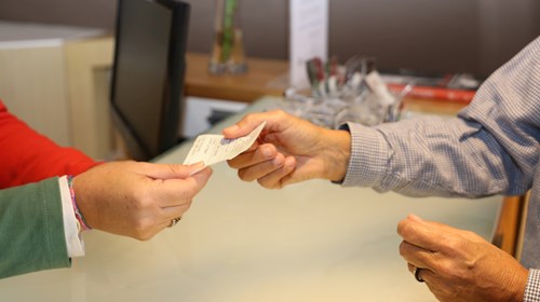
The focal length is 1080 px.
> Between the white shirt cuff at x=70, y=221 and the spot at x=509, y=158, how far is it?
0.6 meters
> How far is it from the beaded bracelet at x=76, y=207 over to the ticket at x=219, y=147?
0.2 meters
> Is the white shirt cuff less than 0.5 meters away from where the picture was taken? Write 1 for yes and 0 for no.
0
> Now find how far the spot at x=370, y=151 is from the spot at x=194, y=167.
0.3 meters
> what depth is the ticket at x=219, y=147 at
1.3 meters
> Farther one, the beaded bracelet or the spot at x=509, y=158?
the spot at x=509, y=158
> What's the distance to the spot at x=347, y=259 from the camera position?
1.4 meters
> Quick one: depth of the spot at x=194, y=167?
1.2 meters
